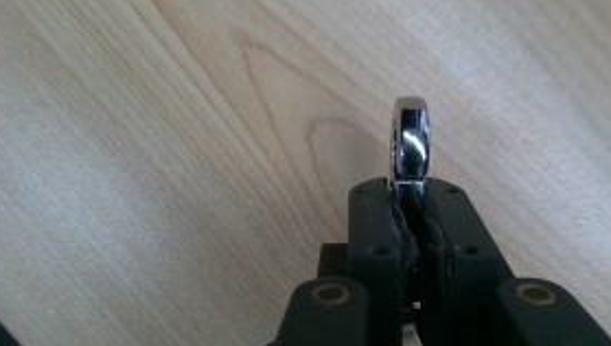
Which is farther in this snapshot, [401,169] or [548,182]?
[548,182]

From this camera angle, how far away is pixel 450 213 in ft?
0.288

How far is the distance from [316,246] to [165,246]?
0.041 meters

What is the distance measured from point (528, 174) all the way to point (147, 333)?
11.2cm

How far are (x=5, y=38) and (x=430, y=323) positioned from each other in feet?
0.438

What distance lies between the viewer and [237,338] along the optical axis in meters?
0.131

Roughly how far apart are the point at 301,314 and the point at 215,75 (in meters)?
0.082

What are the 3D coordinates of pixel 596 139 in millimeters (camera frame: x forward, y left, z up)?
(121, -79, 9)

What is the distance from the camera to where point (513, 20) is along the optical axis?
124 millimetres

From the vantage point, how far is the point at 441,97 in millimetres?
126

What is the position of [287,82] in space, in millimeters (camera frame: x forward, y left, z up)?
(131, 4, 24)

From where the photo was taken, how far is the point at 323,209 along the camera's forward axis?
12.9 cm

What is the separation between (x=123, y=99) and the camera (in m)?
0.136

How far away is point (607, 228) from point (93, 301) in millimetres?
141

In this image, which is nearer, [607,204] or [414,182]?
[414,182]

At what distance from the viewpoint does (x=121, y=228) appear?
135 millimetres

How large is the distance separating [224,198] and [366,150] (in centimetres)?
4.1

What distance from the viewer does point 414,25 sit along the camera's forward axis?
0.127m

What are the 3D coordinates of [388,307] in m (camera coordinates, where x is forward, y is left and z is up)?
(0.078, -0.014, -0.023)

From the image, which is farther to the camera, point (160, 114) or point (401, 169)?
point (160, 114)

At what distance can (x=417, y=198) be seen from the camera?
95 millimetres
